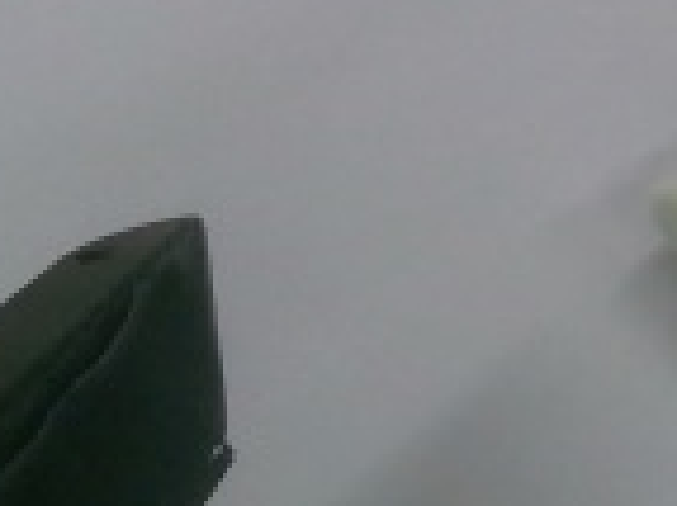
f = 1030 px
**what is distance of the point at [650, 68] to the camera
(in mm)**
181 millimeters

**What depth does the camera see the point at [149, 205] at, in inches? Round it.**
7 inches

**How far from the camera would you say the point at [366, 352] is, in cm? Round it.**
15 centimeters

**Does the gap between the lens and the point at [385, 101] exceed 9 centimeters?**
yes

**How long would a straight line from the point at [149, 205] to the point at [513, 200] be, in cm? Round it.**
6 centimeters

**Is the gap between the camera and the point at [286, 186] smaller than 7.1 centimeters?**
no

